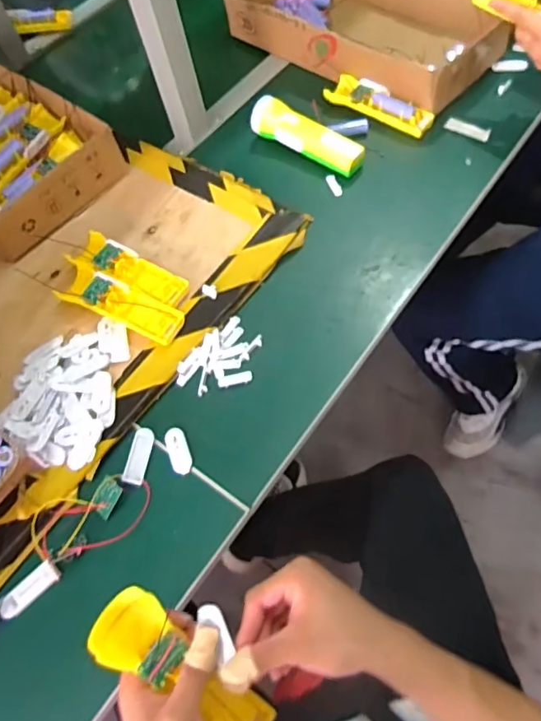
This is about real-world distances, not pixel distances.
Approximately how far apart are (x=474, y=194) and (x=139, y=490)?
0.541 m

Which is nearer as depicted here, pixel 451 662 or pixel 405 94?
pixel 451 662

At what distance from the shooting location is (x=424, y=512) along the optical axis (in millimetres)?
703

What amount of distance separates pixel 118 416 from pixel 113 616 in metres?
0.221

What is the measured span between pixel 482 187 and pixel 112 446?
55.3 cm

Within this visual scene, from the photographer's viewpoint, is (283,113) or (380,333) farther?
(283,113)

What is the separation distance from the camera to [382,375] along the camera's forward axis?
1.313 m

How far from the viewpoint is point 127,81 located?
50.68 inches

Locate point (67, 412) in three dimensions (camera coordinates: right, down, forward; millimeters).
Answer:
(-216, 56, 572)

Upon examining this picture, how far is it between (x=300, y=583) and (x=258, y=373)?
242 mm

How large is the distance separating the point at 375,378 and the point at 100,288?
83.4 centimetres

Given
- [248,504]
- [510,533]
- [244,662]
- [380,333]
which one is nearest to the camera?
[244,662]

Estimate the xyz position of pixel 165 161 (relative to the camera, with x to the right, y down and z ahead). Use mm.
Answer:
(-152, -288, 764)

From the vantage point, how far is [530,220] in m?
1.034

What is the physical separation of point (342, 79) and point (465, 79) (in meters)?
0.177

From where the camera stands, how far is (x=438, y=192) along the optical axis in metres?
0.688

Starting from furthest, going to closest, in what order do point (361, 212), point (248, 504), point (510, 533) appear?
1. point (510, 533)
2. point (361, 212)
3. point (248, 504)

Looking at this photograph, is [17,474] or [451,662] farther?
[17,474]

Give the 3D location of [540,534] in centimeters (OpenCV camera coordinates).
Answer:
(60.7, 39.1, 119.1)

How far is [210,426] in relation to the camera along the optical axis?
57.2 cm

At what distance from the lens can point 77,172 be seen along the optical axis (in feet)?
2.261

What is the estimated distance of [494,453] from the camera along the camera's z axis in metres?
1.247

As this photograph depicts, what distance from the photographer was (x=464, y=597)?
659mm
